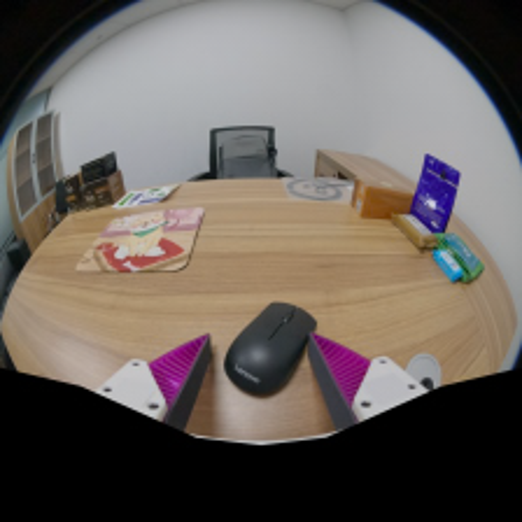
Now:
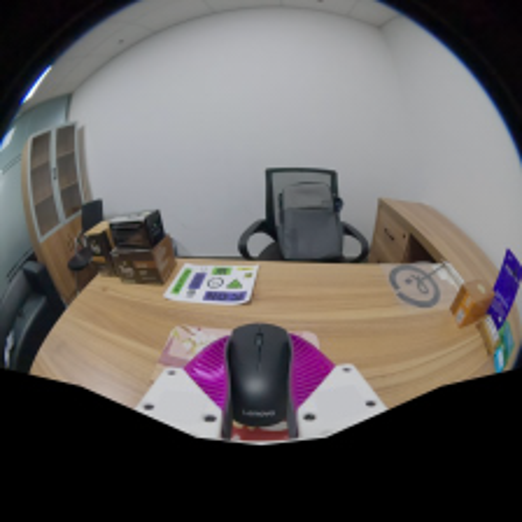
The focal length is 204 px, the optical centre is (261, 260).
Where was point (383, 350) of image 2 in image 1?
[257, 216]
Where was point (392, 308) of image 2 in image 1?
[279, 197]
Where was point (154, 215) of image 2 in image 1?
[110, 155]
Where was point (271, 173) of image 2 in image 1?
[215, 133]
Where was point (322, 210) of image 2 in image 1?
[257, 158]
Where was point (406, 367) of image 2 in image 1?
[279, 227]
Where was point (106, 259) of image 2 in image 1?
[76, 197]
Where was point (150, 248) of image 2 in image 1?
[106, 176]
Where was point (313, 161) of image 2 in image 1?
[259, 123]
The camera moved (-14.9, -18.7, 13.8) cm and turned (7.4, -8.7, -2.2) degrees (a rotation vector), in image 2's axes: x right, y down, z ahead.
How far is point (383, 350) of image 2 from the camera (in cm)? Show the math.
Same point in image 1: (257, 216)
Lens distortion: too large to triangulate
Estimated depth ≈ 27.3 cm
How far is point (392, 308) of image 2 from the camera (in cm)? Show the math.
Same point in image 1: (279, 197)
Lens distortion: too large to triangulate
Estimated depth ≈ 35.0 cm
